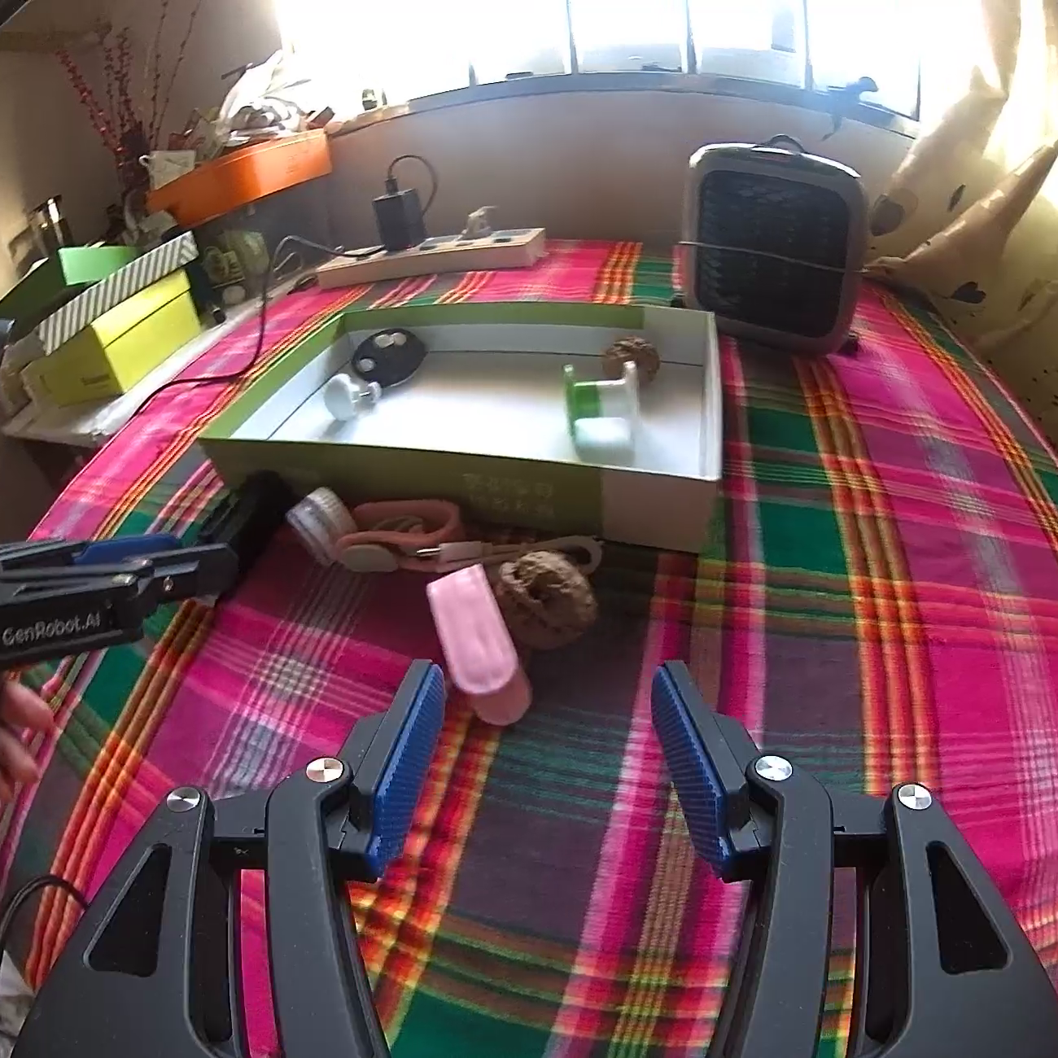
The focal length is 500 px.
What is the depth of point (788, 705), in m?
0.134
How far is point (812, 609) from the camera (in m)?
0.155
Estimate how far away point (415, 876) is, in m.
0.110
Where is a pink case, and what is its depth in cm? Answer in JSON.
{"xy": [481, 655], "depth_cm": 13.1}
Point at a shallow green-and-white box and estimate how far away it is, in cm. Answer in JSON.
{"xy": [476, 431], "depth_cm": 23.4}
